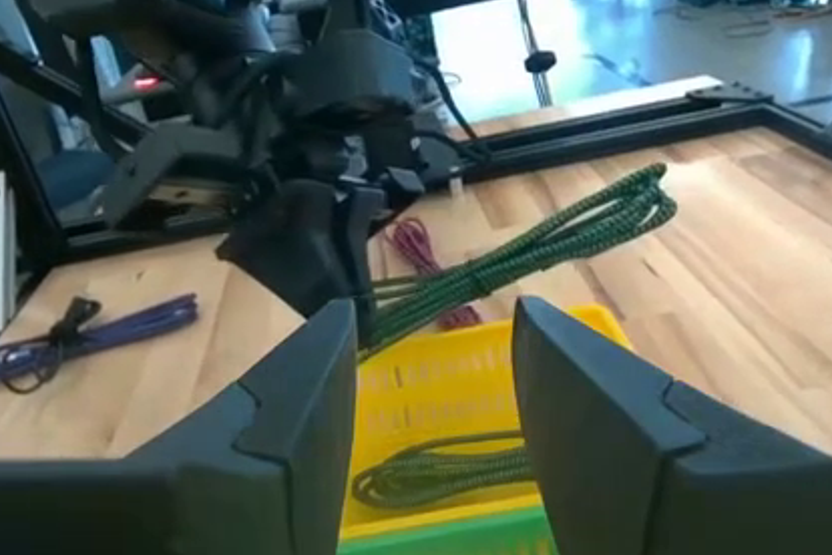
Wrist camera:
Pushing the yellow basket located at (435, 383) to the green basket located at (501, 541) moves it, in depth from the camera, closer
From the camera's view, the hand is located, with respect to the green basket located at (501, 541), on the left.
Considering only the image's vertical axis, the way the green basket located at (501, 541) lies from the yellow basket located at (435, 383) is down.
